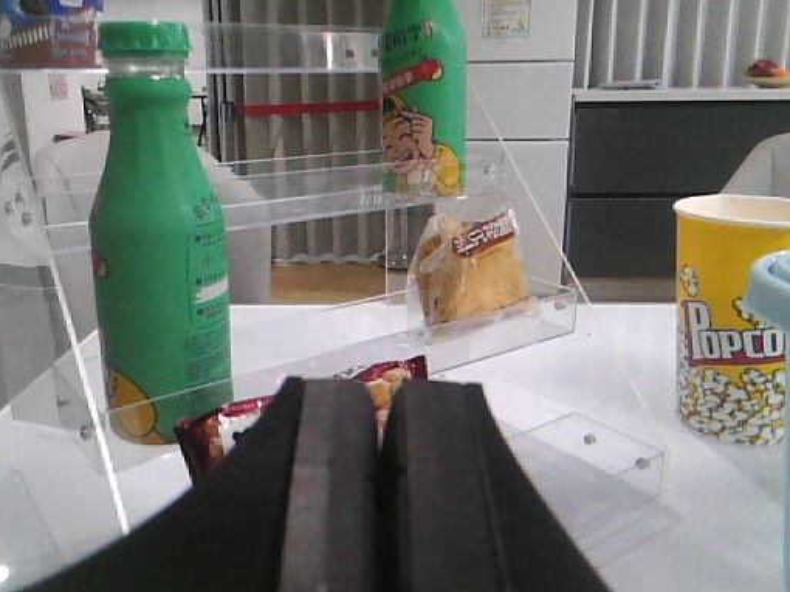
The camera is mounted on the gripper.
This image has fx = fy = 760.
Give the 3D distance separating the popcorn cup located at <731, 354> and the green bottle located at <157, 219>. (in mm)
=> Best guess: 432 mm.
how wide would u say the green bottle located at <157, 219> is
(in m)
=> Approximately 0.062 m.
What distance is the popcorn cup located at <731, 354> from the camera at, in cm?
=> Roughly 57.0 cm.
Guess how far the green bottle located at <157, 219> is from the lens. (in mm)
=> 359 mm or so.
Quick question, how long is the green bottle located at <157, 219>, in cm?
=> Approximately 19.9 cm.
